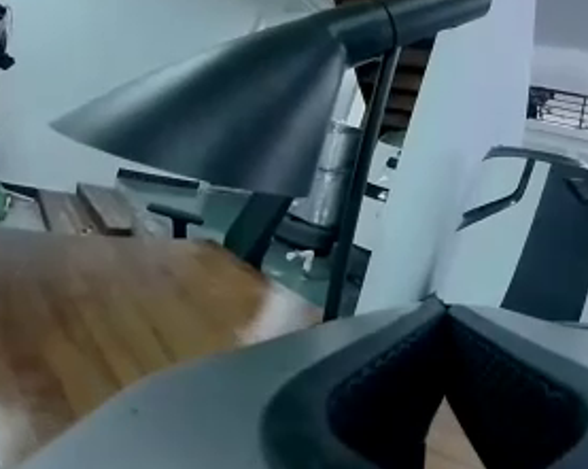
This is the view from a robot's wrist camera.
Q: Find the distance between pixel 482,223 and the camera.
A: 1.28 metres, roughly.
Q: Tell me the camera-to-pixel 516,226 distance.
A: Maybe 1.14 metres.
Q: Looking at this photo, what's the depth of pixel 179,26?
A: Roughly 3.00 metres.
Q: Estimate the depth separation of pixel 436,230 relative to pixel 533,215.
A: Roughly 0.54 metres farther from the camera.
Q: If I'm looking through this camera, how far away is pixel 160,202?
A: It's about 3.17 metres away.
